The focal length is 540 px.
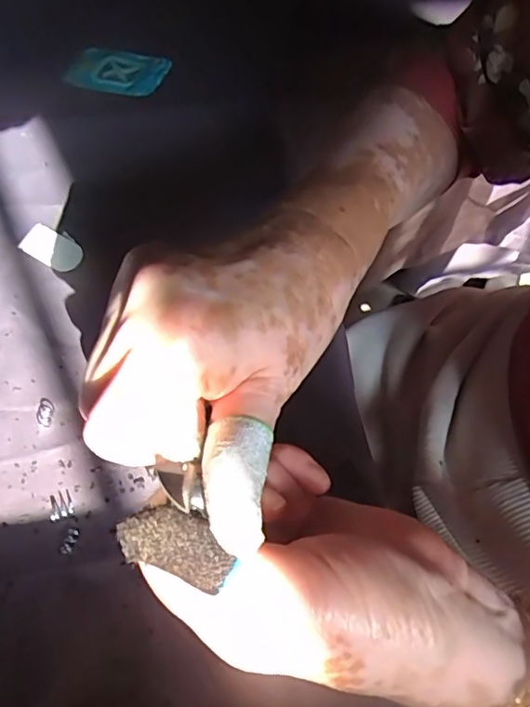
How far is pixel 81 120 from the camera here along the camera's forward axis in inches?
17.89

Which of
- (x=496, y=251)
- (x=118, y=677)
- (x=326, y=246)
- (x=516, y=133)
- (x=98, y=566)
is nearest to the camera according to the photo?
(x=326, y=246)

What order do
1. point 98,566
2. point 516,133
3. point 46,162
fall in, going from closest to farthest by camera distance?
1. point 98,566
2. point 516,133
3. point 46,162

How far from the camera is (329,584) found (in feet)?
0.51

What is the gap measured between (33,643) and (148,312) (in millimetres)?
186

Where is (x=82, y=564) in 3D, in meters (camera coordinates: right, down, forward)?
(-0.091, 0.105, 0.270)

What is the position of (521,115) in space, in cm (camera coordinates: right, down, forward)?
(14.0, -12.9, 29.4)

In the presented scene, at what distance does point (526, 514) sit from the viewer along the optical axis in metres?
0.30

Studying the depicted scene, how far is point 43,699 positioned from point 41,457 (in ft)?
0.38

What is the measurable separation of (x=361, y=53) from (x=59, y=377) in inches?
27.79

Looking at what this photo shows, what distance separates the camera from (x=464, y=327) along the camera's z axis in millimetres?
421

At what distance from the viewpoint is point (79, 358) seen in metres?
0.33

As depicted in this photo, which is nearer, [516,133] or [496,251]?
[516,133]

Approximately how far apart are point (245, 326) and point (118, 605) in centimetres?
17.0

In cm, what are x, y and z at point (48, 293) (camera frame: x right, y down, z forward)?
(-14.3, -4.0, 35.6)

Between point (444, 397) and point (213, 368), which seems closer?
point (213, 368)

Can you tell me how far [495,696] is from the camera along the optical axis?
169mm

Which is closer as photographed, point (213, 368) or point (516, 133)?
point (213, 368)

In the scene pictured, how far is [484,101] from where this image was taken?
29.2 cm

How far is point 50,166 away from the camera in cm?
42.2

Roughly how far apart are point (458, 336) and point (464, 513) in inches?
5.79

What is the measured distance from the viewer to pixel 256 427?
0.17 m

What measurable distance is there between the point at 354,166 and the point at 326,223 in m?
0.05
